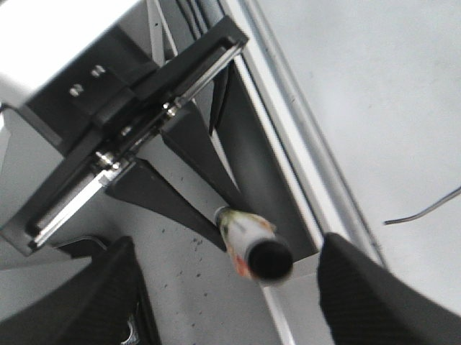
1. Lateral shift needed to align the end effector with the black cap, in cm? Number only. Count left as positive.
-1.3
2. find the forward offset of the black cap from the fingertips along the gripper's axis
(in cm) Number only.
1.0
